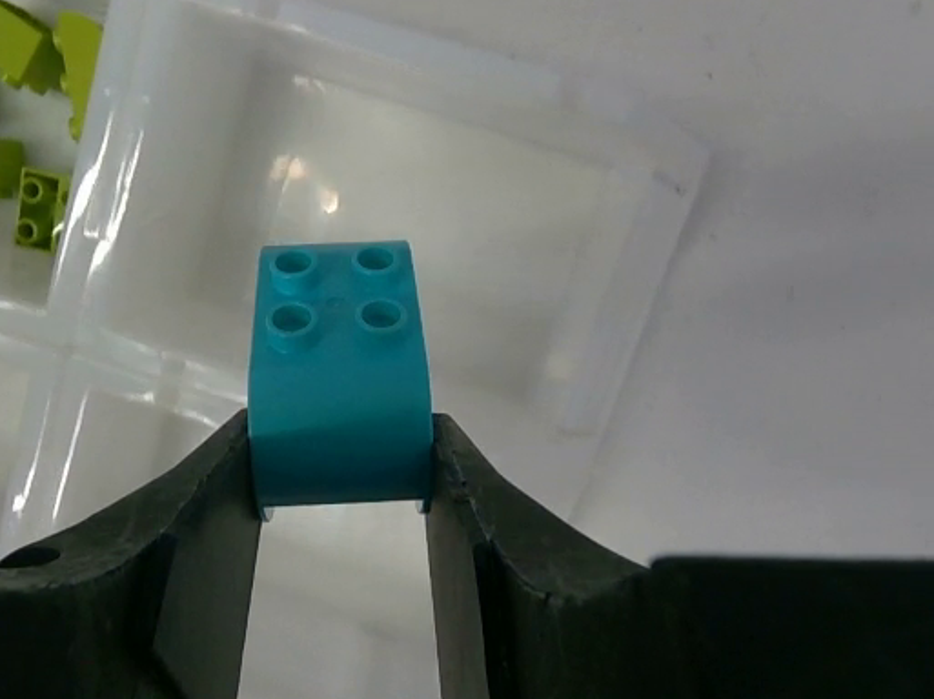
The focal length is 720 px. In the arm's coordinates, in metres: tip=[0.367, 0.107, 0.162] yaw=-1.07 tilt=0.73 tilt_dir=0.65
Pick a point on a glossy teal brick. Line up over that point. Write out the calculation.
Glossy teal brick: at (339, 375)
Spot straight below the gripper: (345, 428)
Offset right in the picture: about 0.002 m
Offset up in the picture: about 0.015 m
Picture right, in the arm's axes = (cos(yaw), sin(yaw)) = (cos(-1.07), sin(-1.07)) = (0.480, -0.877)
Picture up, in the arm's axes = (-sin(yaw), cos(yaw)) = (0.877, 0.480)
Move = offset right * picture right + offset up * picture up = 0.002 * (0.480, -0.877) + 0.015 * (0.877, 0.480) = (0.014, 0.005) m
New position = tip + move = (0.367, 0.107) + (0.014, 0.005) = (0.381, 0.112) m
Length of the move = sqrt(0.014^2 + 0.005^2) = 0.015 m
Already lined up (within 0.02 m)? 0.015 < 0.02, so yes
